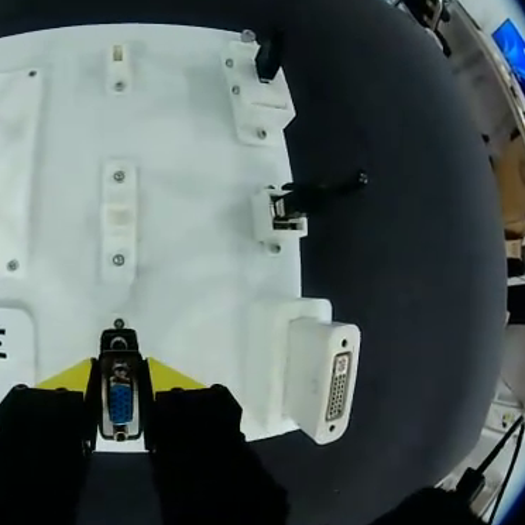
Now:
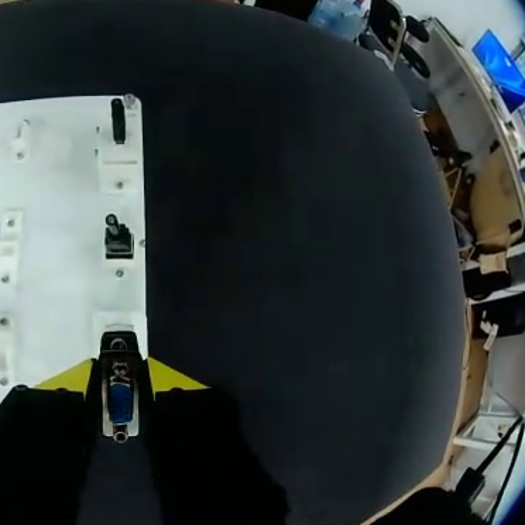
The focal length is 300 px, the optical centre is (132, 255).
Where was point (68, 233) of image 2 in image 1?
[206, 194]
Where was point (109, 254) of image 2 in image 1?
[275, 223]
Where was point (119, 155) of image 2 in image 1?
[264, 97]
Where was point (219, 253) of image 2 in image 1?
[359, 226]
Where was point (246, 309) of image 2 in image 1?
[380, 290]
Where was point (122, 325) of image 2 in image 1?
[279, 316]
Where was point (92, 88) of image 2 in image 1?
[193, 20]
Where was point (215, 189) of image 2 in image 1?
[348, 153]
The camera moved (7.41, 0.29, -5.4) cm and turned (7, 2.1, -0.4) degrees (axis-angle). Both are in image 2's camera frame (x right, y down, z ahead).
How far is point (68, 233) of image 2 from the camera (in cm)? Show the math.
In image 1: (206, 194)
Lens distortion: small
With the camera's turn undone = (206, 194) rotated by (-7, -2.1, 0.4) degrees = (194, 232)
Disparity in x = 194 − 68 = 126 px
Pixels from centre = 194 − 132 = 62 px
Depth = (focal length × move right − pixels from centre × move ahead) ÷ disparity = (300 × 7.41 − 62 × (-5.4)) ÷ 126 = (2223 − (-334.8)) ÷ 126 = 2557.8 ÷ 126 = 20.3 cm
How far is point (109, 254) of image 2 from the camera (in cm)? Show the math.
In image 1: (275, 223)
Lens distortion: too large to triangulate
Estimated depth ≈ 18.0 cm
